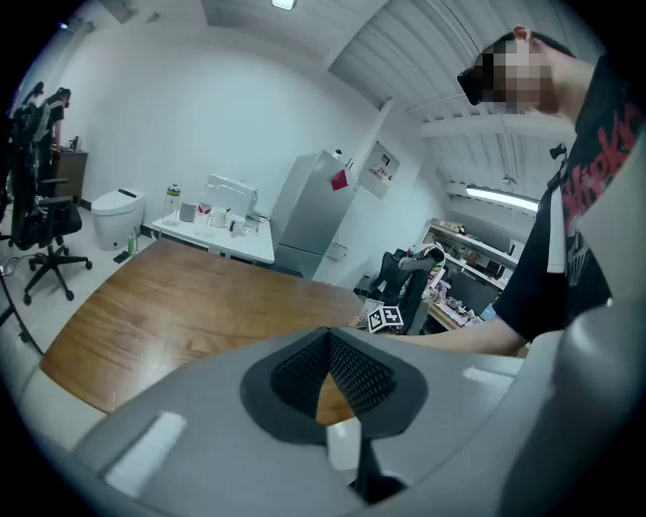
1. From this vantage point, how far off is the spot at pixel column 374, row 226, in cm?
213.9 cm
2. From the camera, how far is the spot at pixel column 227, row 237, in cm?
72.6 cm
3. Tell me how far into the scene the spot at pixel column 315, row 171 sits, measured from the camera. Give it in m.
1.132 m
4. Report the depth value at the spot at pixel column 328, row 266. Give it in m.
2.118 m
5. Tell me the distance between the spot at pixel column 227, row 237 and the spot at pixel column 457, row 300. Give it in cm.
293.6 cm
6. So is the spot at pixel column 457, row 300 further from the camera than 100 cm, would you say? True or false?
true
